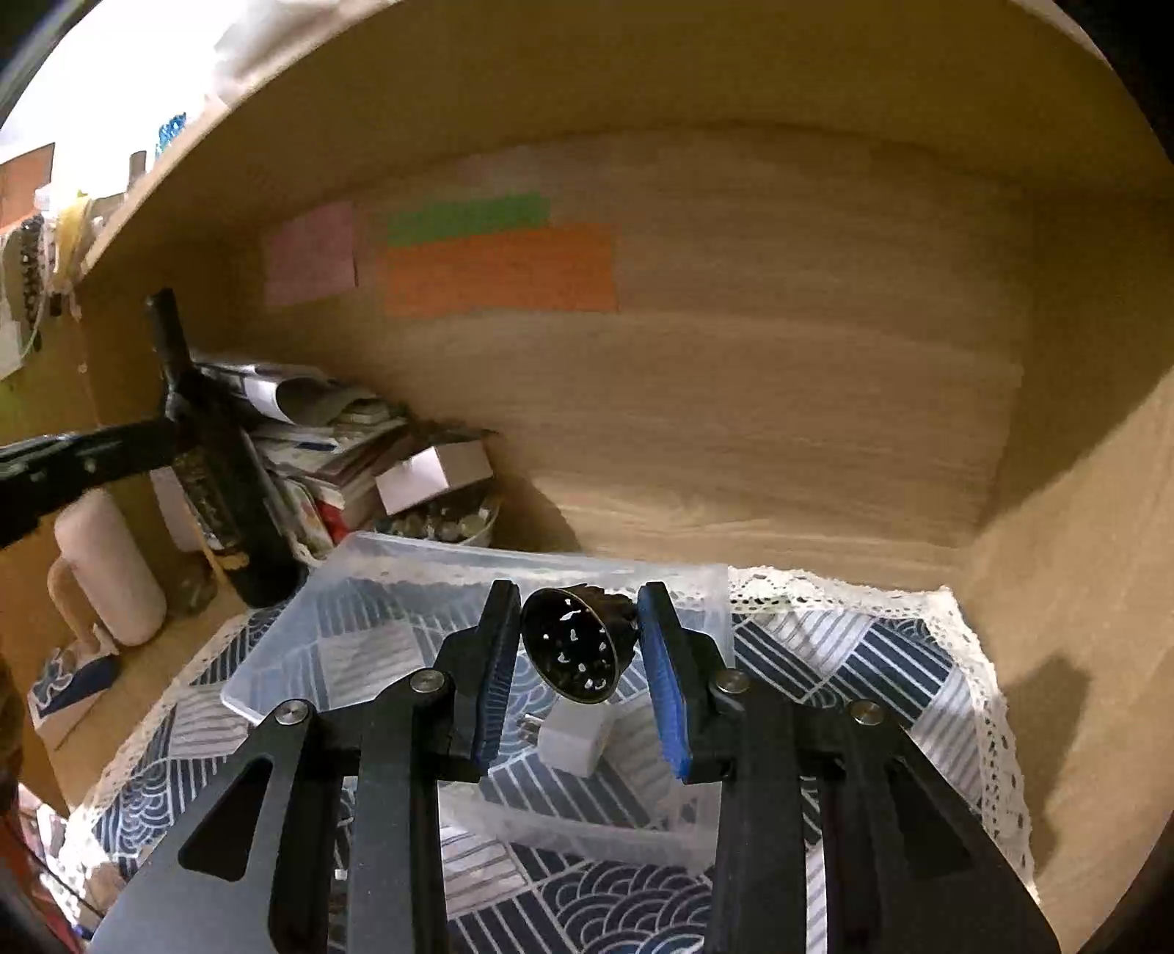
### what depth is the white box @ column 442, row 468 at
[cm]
32.9 cm

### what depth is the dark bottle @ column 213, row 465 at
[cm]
27.3 cm

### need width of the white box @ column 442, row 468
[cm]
3.5 cm

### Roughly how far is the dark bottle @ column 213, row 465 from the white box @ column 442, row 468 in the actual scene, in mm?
195 mm

